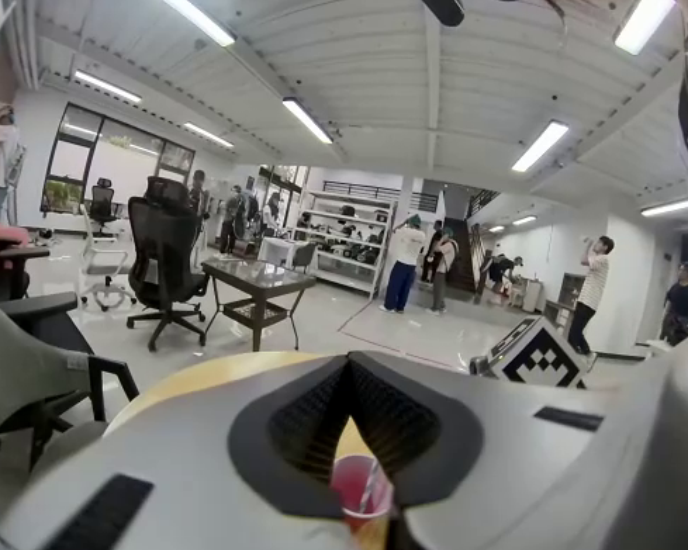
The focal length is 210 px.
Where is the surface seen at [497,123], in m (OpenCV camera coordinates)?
(1.789, -1.699, 1.743)

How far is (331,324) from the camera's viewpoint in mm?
2235

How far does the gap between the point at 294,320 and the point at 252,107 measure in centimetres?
322.2

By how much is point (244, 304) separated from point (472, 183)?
3.984 m

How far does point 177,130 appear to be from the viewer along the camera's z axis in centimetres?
322.0

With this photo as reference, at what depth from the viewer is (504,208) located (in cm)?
378.6

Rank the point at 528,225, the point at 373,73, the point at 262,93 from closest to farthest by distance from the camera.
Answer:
the point at 373,73 → the point at 262,93 → the point at 528,225

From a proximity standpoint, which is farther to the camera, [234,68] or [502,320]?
[502,320]

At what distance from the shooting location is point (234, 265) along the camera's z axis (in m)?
1.373

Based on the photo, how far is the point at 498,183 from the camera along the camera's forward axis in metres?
3.062

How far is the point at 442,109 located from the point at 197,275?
2932 millimetres

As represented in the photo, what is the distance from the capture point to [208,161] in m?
4.033

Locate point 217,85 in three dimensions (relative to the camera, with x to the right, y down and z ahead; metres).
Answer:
(-1.751, -2.558, 1.944)

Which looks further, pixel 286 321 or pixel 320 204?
pixel 320 204

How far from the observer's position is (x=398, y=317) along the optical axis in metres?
2.865

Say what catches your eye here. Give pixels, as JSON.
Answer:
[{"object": "cup", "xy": [360, 485]}]

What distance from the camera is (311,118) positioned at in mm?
2212

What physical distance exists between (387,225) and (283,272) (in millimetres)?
2476
